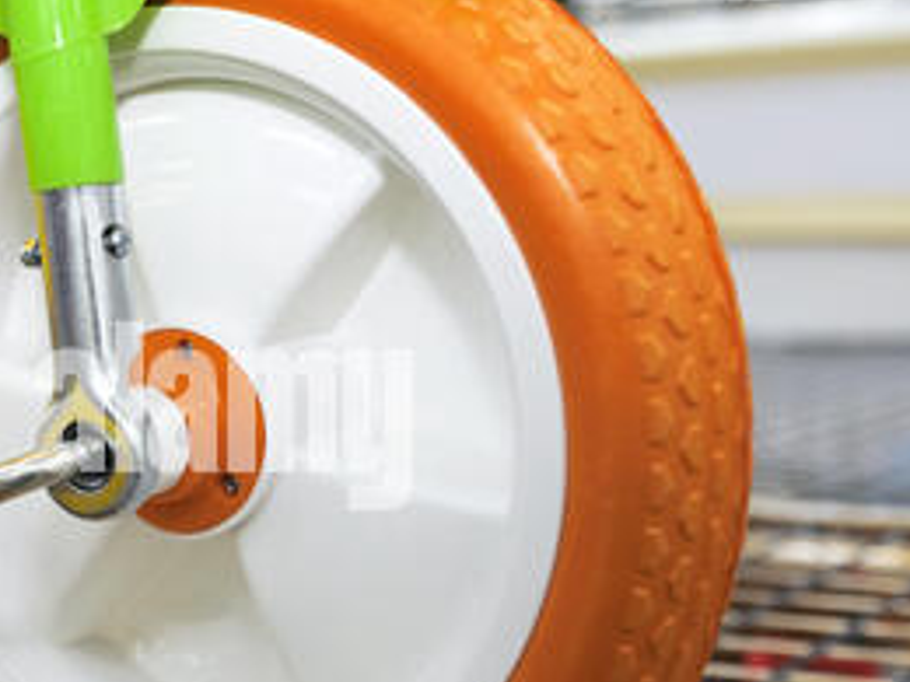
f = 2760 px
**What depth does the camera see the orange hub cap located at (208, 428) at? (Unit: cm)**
65.4 cm.

